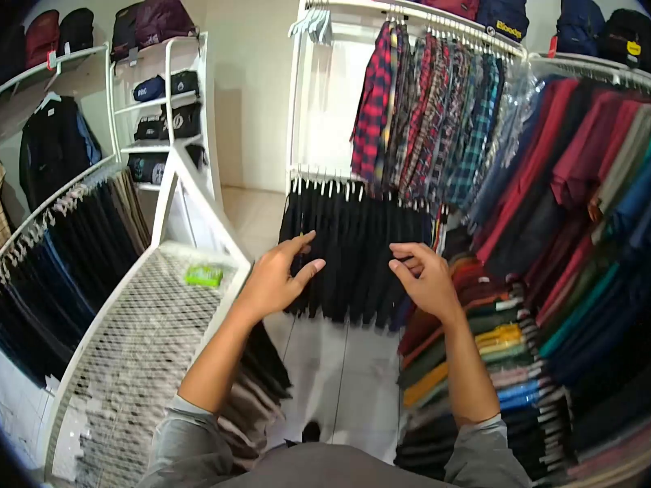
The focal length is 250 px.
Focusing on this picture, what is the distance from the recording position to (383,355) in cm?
156.3

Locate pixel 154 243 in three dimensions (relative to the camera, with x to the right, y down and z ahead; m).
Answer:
(-0.564, 0.000, 0.686)

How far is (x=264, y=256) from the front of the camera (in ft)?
1.220

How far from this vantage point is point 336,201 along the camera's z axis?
1.298 meters

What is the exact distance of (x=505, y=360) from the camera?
62.8 cm

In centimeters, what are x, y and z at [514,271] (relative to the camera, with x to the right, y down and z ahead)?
(61.9, 9.2, 65.0)

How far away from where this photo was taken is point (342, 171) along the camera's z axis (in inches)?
51.70

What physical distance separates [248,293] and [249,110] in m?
2.639

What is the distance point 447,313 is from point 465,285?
85.4 centimetres

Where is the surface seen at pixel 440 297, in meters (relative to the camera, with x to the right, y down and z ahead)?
(0.172, 0.081, 0.344)

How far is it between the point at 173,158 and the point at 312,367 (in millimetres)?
1466

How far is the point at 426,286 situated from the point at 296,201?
3.417ft

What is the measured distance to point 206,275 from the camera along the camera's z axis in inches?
23.53

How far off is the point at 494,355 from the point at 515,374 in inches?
4.43

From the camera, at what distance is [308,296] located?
153.6 centimetres

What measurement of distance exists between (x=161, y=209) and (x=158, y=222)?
52 millimetres

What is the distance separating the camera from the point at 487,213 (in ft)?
2.490

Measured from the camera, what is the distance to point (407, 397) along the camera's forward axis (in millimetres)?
1174
